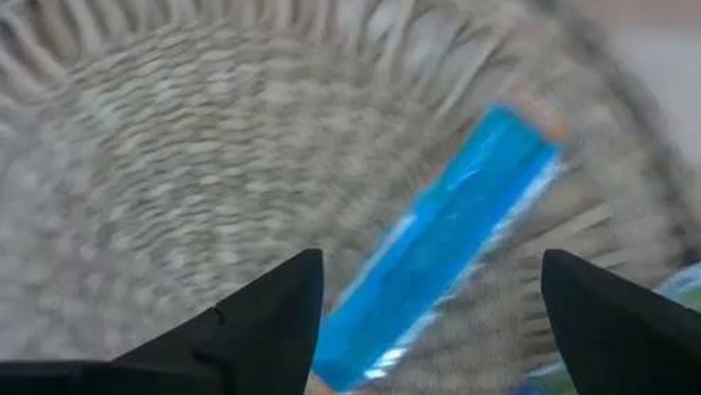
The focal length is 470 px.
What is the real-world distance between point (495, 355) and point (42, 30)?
0.763 ft

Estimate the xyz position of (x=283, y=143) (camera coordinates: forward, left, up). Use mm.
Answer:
(192, 27, 22)

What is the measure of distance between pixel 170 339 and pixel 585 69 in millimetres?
163

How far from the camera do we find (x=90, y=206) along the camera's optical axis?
213 mm

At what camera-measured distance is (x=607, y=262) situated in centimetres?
16.9

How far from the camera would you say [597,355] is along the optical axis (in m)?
0.08

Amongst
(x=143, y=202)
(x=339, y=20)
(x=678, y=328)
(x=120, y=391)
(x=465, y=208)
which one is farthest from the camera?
(x=143, y=202)

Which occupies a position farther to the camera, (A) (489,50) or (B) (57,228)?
(B) (57,228)

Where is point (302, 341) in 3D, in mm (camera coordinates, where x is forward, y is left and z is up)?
(91, 9, -28)

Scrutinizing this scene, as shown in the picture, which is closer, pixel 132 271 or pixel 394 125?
pixel 394 125

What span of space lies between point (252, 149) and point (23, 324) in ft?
0.46

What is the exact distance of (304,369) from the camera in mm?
94

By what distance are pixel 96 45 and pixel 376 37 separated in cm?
11.9

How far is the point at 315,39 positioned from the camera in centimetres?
18.4

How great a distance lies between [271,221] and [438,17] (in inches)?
4.16

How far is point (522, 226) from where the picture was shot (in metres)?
0.17

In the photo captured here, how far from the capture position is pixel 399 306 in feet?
0.55

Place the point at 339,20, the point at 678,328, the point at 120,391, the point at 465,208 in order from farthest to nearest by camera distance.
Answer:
the point at 339,20 > the point at 465,208 > the point at 678,328 > the point at 120,391

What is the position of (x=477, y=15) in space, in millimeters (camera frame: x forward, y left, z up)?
(170, -48, 69)

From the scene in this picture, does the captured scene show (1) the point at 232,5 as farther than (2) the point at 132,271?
No

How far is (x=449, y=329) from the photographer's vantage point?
0.19 meters

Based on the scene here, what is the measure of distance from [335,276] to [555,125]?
0.348 feet

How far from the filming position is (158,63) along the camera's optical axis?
19.8 centimetres
